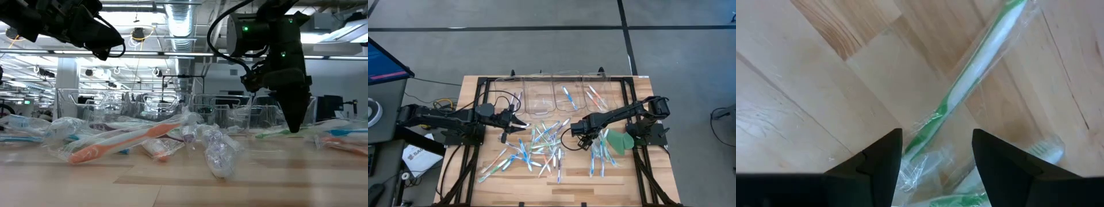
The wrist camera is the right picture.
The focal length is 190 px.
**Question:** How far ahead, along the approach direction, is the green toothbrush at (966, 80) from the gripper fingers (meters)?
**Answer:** approximately 0.022 m

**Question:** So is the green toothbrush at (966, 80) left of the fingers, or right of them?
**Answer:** right

